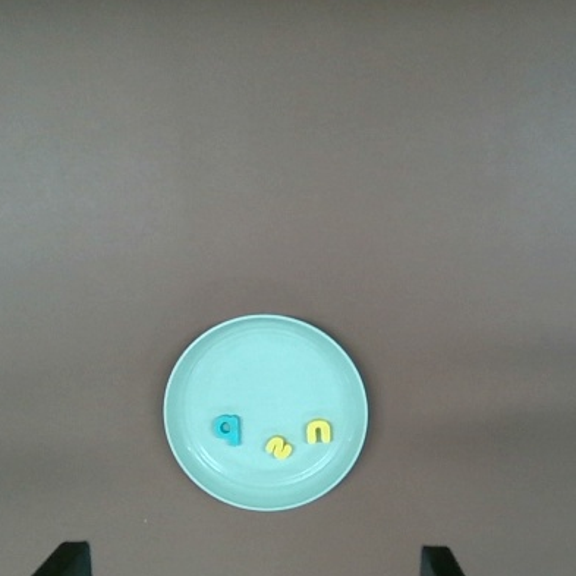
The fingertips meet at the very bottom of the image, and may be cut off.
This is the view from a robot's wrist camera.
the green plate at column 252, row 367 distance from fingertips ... 40.0 cm.
